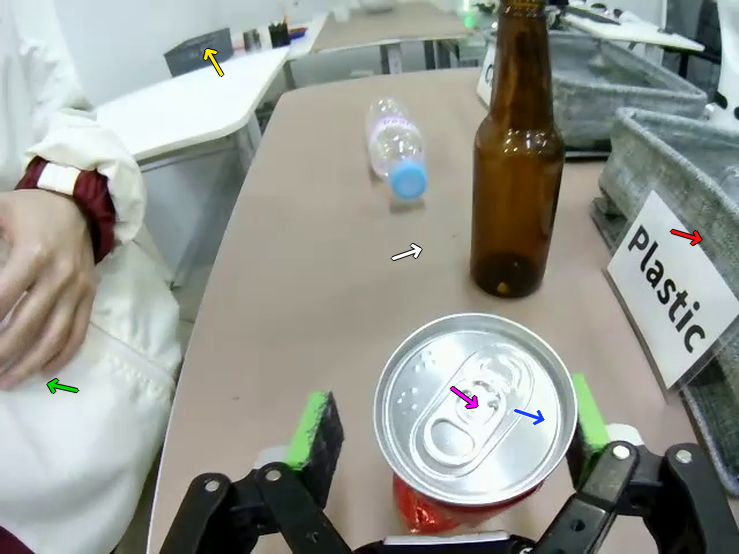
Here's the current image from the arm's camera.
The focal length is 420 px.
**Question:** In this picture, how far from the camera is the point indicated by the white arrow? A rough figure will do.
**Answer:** 0.33 metres

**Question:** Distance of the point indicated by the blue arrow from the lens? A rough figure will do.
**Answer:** 0.09 metres

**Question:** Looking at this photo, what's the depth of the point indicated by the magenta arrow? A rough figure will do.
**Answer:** 0.10 metres

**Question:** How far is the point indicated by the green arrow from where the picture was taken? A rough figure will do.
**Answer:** 0.21 metres

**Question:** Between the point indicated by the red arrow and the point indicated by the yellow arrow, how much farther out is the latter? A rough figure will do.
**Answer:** 1.14 metres

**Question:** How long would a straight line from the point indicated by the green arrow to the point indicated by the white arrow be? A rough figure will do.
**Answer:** 0.29 metres

